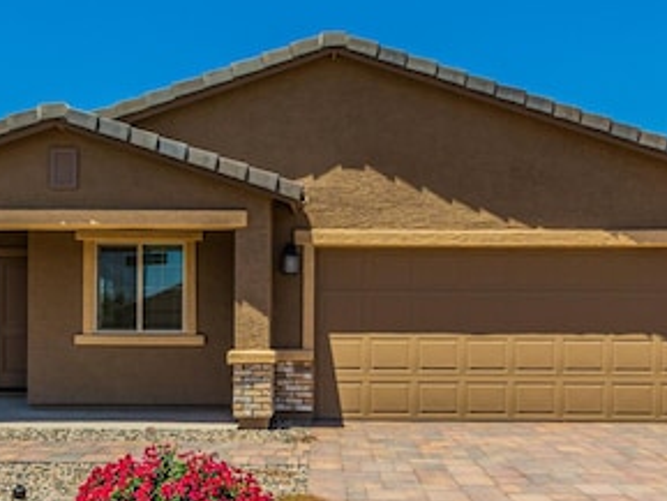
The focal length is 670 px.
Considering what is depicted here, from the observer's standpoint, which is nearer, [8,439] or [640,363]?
[8,439]

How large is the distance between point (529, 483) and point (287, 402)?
372 centimetres

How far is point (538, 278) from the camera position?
30.9 feet

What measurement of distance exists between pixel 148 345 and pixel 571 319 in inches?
234

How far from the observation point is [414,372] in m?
9.22

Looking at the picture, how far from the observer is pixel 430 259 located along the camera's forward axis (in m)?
9.41

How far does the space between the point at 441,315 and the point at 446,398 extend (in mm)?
1151

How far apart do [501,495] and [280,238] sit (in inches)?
188

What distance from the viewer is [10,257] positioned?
1112 cm

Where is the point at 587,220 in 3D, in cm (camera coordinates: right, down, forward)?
(342, -37, 935)

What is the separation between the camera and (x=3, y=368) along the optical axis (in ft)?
36.6

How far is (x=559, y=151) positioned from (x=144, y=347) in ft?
21.1

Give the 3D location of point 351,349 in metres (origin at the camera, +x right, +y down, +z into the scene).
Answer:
(0.25, 1.39, 9.26)

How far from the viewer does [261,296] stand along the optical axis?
27.1 ft

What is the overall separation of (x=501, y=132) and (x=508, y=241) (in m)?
1.50

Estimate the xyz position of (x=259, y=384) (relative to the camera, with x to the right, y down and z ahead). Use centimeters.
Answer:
(-92, 167, 819)

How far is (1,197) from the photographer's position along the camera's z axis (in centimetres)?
816

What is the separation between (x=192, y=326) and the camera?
953 cm

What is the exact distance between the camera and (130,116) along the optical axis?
9.52 meters

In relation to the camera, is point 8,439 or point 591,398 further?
point 591,398

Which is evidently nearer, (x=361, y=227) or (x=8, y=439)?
(x=8, y=439)
